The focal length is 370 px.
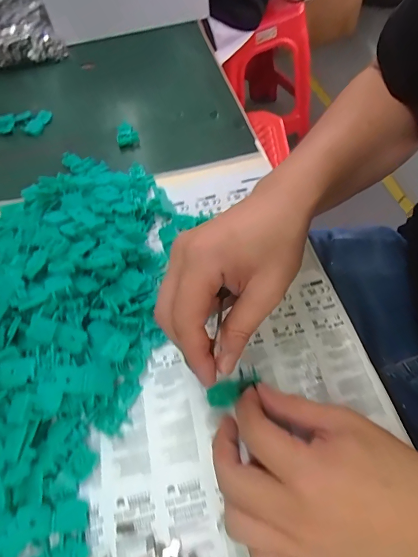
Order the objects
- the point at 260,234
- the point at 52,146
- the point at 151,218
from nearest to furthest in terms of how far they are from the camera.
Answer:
1. the point at 260,234
2. the point at 151,218
3. the point at 52,146

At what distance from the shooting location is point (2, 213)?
40.4 centimetres

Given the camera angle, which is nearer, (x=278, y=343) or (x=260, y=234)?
(x=260, y=234)

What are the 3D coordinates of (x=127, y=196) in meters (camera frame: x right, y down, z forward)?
(-0.083, -0.083, 0.375)

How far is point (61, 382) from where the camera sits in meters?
0.272

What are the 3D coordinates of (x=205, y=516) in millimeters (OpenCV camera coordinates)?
(-3, 158, 256)

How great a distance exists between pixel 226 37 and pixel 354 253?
88.1 centimetres

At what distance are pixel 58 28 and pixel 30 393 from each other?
0.548m

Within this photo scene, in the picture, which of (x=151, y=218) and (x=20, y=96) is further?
(x=20, y=96)

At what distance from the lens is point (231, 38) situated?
1.039 m

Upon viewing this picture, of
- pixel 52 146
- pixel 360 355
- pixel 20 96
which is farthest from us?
pixel 20 96

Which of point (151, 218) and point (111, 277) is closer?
point (111, 277)

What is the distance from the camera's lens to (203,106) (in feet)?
1.612

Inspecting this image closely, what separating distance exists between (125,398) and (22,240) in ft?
0.567

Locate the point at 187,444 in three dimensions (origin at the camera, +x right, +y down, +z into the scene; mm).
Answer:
(-16, 121, 279)

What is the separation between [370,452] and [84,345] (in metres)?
0.208

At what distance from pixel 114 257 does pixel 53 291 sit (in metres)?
0.053

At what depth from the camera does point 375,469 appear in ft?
0.700

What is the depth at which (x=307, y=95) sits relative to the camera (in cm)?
131.7

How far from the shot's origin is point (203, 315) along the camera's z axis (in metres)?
0.224

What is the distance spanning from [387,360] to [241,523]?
23.6 cm

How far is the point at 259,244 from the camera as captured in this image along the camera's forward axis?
22.9 centimetres

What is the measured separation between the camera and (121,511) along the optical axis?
0.260 metres
